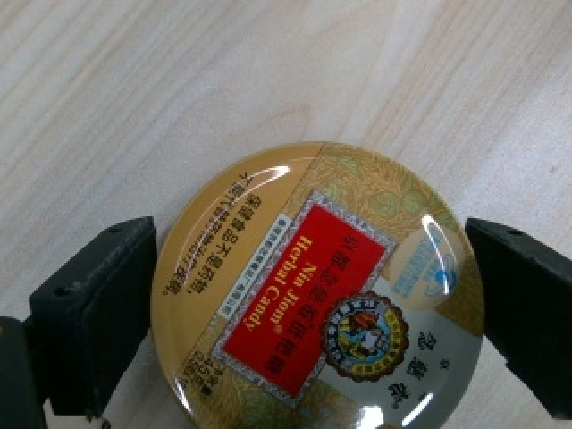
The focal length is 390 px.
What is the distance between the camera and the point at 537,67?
114 millimetres

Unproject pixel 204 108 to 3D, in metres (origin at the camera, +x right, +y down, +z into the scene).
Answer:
(-0.023, -0.030, 0.108)

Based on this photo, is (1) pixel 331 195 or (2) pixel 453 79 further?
(2) pixel 453 79

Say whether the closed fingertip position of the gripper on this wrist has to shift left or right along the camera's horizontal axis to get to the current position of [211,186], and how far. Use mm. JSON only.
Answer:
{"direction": "left", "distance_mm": 22}

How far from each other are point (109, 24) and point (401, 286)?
0.11m

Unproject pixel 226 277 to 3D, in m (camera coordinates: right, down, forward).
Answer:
(-0.013, 0.013, 0.081)

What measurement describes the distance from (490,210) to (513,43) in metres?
0.05

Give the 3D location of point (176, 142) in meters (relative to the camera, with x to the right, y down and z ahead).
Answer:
(-0.031, -0.020, 0.107)

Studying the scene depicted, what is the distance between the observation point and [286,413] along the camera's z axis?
79 mm

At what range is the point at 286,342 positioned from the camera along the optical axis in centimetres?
8.0

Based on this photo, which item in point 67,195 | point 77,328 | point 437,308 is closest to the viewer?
point 77,328

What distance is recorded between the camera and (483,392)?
10.4cm

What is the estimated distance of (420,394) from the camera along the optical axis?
0.264 feet

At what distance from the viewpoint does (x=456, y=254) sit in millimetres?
83

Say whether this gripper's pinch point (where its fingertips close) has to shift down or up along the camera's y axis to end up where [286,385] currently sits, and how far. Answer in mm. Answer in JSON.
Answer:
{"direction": "down", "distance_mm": 27}

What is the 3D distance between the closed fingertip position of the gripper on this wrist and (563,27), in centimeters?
9.8

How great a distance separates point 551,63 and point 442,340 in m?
0.09

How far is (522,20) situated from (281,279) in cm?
10.5

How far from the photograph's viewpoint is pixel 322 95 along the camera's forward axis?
110 millimetres

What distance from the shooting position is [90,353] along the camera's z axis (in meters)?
0.06

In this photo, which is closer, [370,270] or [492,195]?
[370,270]

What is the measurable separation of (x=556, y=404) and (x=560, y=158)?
0.236 feet

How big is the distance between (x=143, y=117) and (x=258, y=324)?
2.60 inches

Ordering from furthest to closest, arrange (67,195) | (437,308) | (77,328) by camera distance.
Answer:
(67,195) → (437,308) → (77,328)

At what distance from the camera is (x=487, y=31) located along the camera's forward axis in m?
0.11

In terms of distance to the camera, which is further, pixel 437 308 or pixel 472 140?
pixel 472 140

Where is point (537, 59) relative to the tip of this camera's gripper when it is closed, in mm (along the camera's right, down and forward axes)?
(67, -53, 1)
